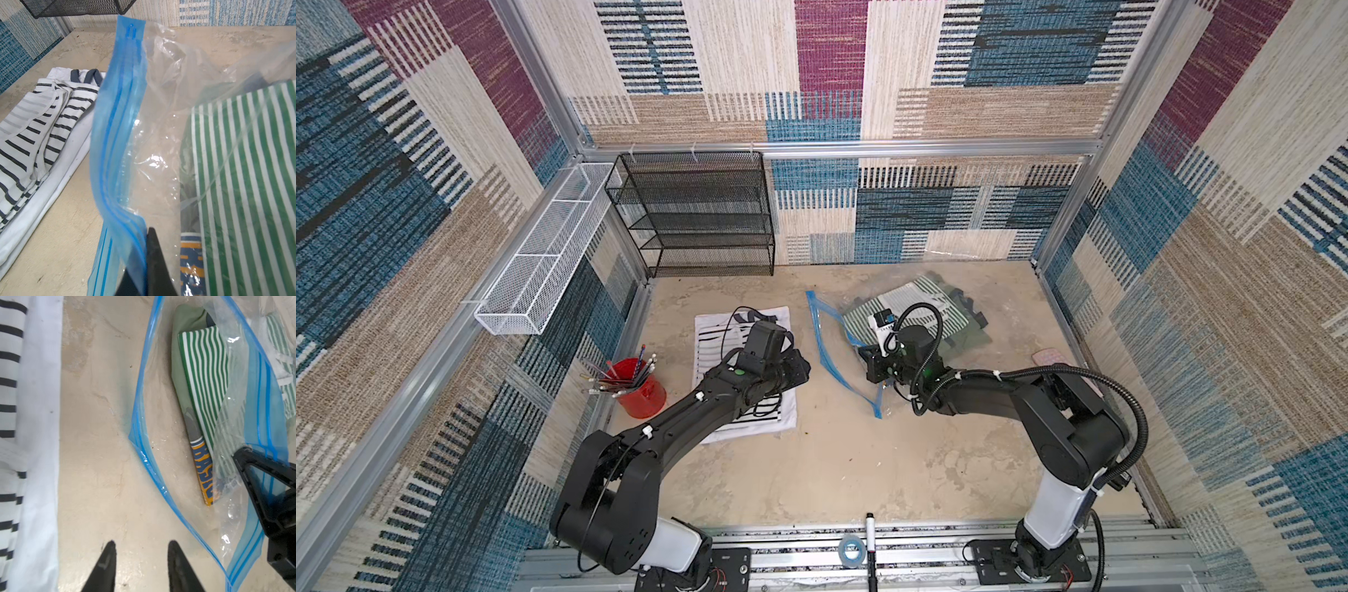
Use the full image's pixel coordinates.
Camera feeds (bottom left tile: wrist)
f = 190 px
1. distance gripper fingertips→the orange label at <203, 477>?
Around 18.2 cm
